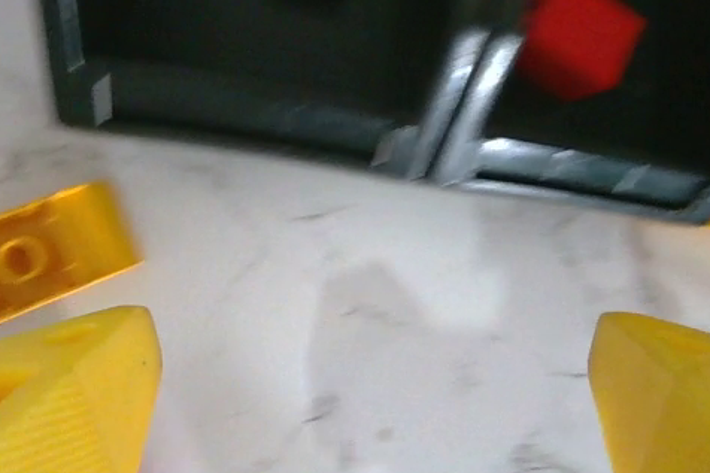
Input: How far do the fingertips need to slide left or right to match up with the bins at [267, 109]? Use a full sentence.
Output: Relative to the jaws, the side-to-side position of the bins at [267, 109] is 0.035m to the left.
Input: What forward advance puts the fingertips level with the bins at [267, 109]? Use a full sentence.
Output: Along where the gripper points, the separation between its tips and the bins at [267, 109] is 0.100m.
